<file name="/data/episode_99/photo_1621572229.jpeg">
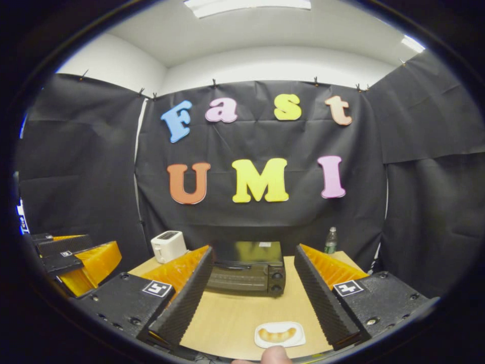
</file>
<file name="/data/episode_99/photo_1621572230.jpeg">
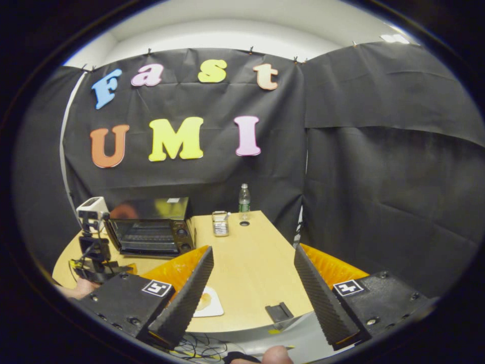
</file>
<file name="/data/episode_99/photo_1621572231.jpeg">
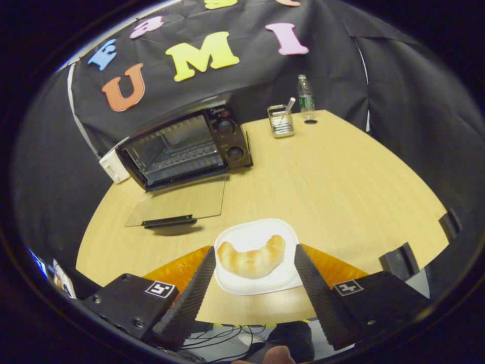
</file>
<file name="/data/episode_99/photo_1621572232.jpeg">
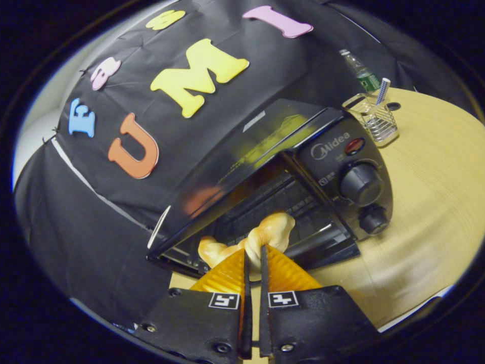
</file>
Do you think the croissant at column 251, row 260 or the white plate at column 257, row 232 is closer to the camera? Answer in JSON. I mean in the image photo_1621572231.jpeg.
{"result": "croissant"}
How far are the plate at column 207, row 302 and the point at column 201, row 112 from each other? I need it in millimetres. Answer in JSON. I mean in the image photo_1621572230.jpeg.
{"result_mm": 1118}
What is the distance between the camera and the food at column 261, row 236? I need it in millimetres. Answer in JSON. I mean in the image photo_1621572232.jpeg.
{"result_mm": 135}
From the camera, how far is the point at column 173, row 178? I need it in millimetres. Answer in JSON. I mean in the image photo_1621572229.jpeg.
{"result_mm": 1049}
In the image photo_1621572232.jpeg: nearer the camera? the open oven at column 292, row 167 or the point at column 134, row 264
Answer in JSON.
{"result": "open oven at column 292, row 167"}
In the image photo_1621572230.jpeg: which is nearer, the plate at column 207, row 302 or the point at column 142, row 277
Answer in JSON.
{"result": "point at column 142, row 277"}
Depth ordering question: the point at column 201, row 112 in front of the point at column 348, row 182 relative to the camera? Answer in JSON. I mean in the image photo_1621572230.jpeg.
{"result": false}
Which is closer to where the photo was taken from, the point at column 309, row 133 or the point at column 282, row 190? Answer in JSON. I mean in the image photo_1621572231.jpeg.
{"result": "point at column 282, row 190"}
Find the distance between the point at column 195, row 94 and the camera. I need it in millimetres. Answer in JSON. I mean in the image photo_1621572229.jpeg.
{"result_mm": 1065}
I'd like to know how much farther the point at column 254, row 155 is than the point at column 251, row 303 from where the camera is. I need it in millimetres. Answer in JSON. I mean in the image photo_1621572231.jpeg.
{"result_mm": 300}
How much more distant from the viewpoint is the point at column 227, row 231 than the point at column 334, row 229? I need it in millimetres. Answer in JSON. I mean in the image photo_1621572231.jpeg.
{"result_mm": 51}
